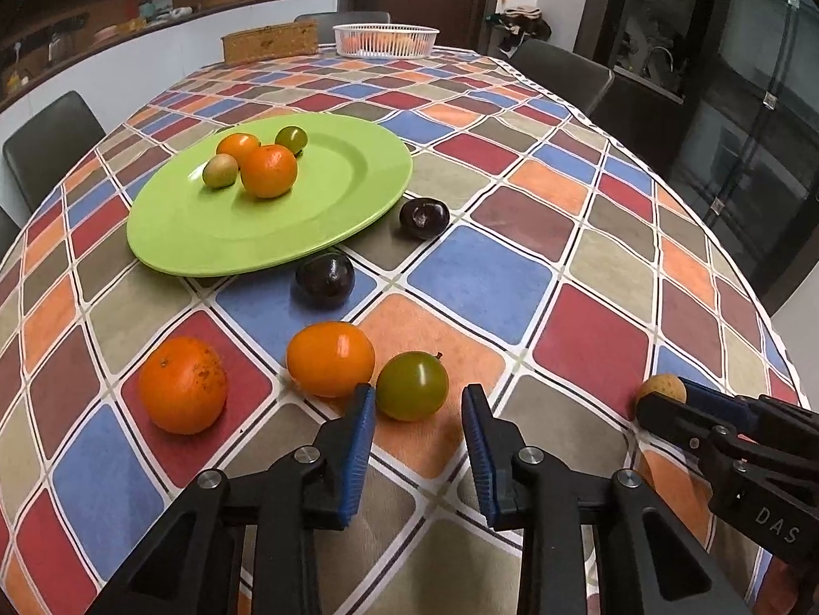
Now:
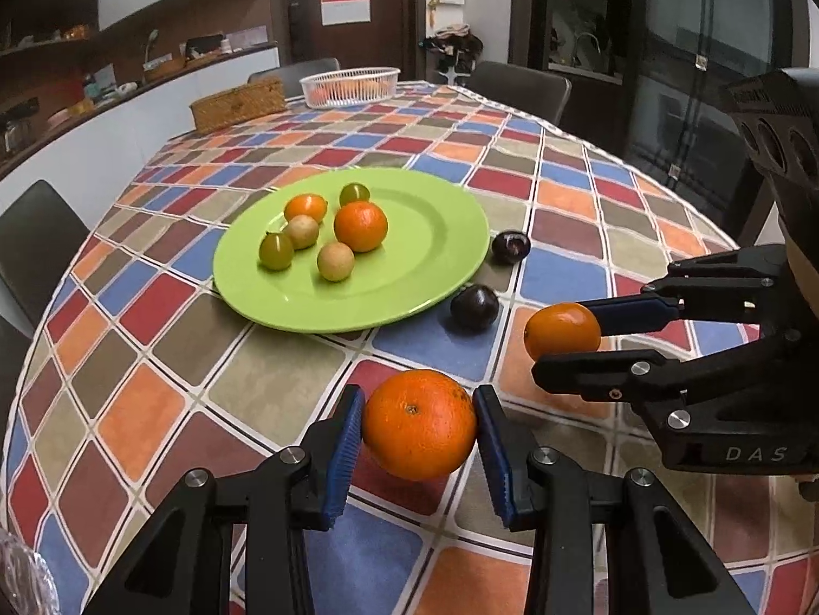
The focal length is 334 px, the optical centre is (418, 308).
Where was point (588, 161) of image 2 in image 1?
[605, 156]
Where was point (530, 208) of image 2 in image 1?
[493, 184]
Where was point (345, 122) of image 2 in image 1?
[359, 72]
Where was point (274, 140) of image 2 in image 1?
[281, 79]
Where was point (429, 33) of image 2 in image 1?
[498, 10]
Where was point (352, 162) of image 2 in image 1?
[331, 110]
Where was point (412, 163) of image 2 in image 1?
[389, 117]
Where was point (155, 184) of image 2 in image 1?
[162, 108]
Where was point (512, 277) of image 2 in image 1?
[412, 255]
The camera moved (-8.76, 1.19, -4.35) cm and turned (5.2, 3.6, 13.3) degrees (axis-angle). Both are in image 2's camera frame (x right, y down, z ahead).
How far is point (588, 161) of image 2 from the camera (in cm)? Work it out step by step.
Match in image 1: (605, 156)
Lens distortion: too large to triangulate
Depth by eye ≈ 42.6 cm
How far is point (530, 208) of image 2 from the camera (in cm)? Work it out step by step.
Match in image 1: (493, 184)
Lens distortion: too large to triangulate
Depth by eye ≈ 30.4 cm
